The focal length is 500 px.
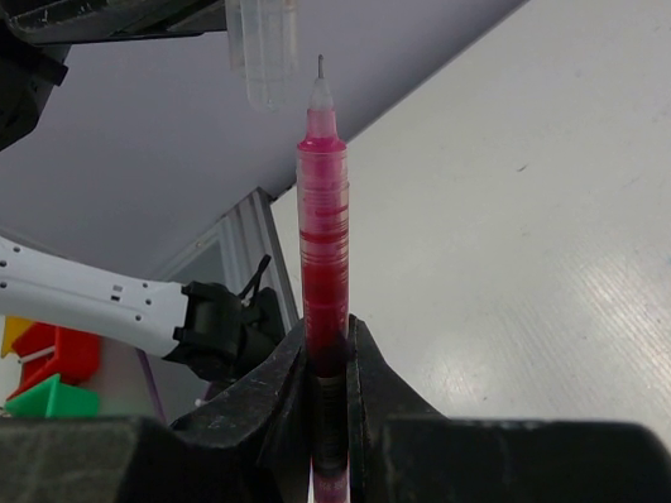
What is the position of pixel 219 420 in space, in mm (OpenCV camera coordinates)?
(-17, 25, 73)

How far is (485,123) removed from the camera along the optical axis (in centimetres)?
57.6

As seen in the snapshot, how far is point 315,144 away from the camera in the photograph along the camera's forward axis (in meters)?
0.09

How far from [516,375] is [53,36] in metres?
0.41

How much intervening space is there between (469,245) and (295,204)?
296 mm

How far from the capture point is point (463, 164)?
22.36 inches

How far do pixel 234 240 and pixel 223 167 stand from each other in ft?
0.36

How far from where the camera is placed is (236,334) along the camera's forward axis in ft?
1.72

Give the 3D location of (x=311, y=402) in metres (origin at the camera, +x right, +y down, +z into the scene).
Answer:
(-0.005, 0.029, 0.094)

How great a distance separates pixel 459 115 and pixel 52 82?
0.47m

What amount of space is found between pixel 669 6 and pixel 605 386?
39.7 centimetres

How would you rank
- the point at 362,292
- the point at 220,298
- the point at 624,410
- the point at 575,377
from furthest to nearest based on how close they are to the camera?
1. the point at 362,292
2. the point at 220,298
3. the point at 575,377
4. the point at 624,410

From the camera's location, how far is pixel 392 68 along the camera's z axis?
0.70m

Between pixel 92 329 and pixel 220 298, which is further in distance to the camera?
pixel 220 298

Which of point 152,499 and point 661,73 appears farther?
point 661,73

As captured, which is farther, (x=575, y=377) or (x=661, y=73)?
(x=661, y=73)

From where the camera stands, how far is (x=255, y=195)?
2.572ft

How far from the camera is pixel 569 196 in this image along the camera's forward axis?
1.549ft

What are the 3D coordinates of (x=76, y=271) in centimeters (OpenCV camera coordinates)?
(-23.1, 1.8, 44.6)

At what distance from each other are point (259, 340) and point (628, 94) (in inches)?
18.34

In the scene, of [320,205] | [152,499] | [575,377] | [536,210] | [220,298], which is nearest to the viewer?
[152,499]

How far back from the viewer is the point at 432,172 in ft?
1.94

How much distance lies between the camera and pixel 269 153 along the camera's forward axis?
0.75 meters
